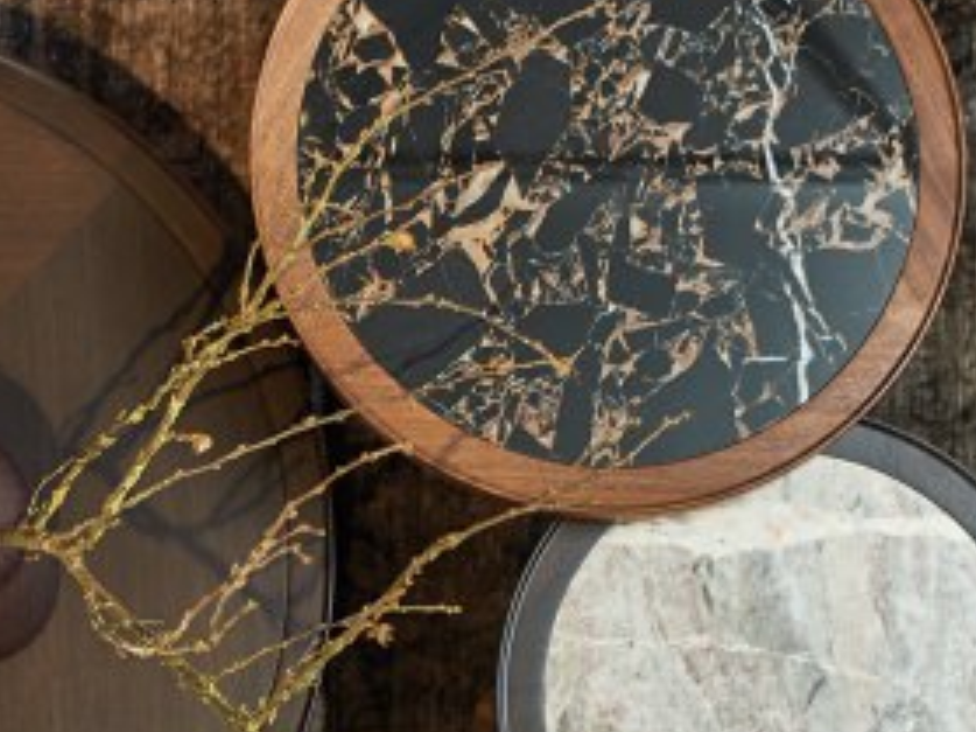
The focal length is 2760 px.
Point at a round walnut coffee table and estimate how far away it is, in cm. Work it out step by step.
Pixel: (610, 162)
Edges: (267, 57), (946, 274)
Apparent size = √((946 − 267)² + (274 − 57)²) = 713 px
True size ≈ 62.0 cm
Distance from the camera = focal length × true size / apparent size = 2760 × 62.0 / 713 = 240.0 cm
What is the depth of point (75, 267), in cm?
233.5
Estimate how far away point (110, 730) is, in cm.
230.7
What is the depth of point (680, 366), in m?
2.39
